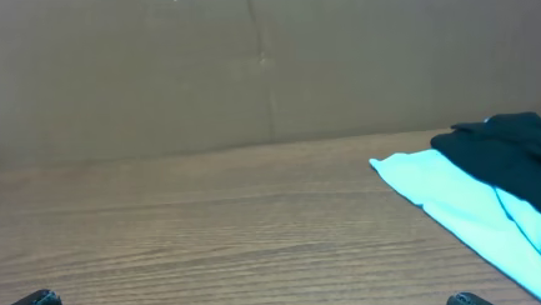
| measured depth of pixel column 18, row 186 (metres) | 0.659 |
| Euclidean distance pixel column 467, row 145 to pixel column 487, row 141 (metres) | 0.022 |
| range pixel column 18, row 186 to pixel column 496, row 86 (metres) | 0.758 |
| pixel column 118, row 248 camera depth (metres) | 0.452 |
